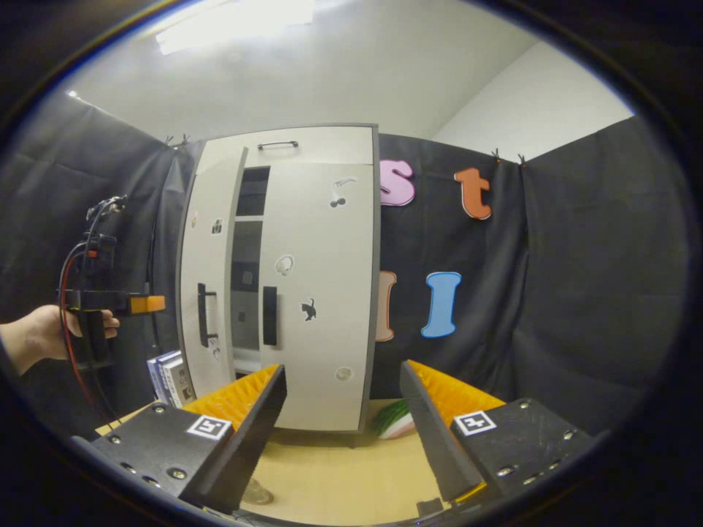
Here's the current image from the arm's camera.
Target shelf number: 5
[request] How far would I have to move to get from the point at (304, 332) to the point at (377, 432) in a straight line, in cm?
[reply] Around 52.9 centimeters.
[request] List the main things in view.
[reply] Cabinet, gripper jaws, letters, black curtains, hand, books, ceiling light
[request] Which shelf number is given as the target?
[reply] Shelf 5
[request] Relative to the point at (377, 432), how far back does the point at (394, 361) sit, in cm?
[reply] The point at (394, 361) is farther by 30.9 centimeters.
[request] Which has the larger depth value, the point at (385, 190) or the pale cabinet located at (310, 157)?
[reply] The point at (385, 190) is further away.
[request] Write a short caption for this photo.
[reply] A gripper faces a pale cabinet with a door slightly open, surrounded by black curtains.
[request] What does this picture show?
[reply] It shows a wide-angle view past two gripper jaws of a pale cabinet with stickers, colourful letters on dark fabric, and a hand holding a device on the left.
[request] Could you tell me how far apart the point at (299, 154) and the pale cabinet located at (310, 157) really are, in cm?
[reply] Estimated: 3.3 centimeters.
